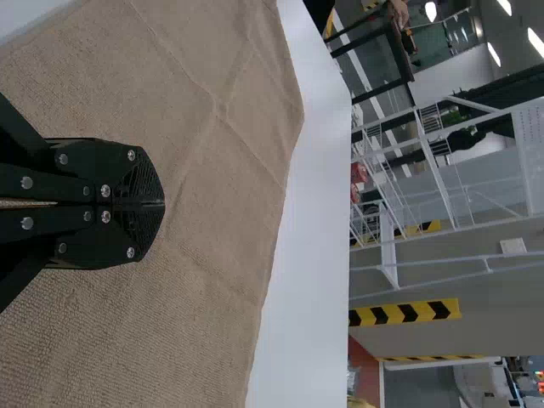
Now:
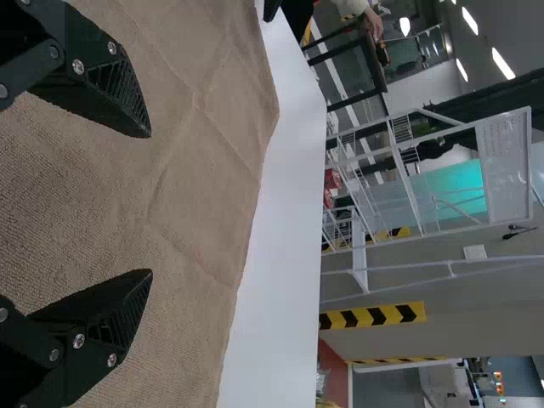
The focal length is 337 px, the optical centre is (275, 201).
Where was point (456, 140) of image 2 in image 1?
[490, 128]
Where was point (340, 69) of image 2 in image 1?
[363, 60]
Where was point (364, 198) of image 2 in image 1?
[391, 190]
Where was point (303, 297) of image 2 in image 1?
[331, 295]
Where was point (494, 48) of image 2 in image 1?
[530, 29]
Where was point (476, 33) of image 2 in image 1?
[509, 14]
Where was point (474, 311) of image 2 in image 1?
[513, 308]
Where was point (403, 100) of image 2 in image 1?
[430, 89]
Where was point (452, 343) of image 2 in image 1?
[490, 341]
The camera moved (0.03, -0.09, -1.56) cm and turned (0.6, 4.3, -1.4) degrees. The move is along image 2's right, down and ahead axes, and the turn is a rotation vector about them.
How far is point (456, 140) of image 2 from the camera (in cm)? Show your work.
Same point in image 1: (490, 128)
Lens distortion: small
Without the rotation = (490, 128) rotated by (-0.6, -4.3, 1.4) degrees = (457, 139)
Disparity in x = 457 - 456 = 1 px, too small to triangulate
Depth by eye ≈ 205.9 cm
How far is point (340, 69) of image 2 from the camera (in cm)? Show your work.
Same point in image 1: (363, 60)
Lens distortion: small
Without the rotation = (363, 60) rotated by (-0.6, -4.3, 1.4) degrees = (339, 68)
Disparity in x = 339 - 340 = -1 px, too small to triangulate
Depth by eye ≈ 599.8 cm
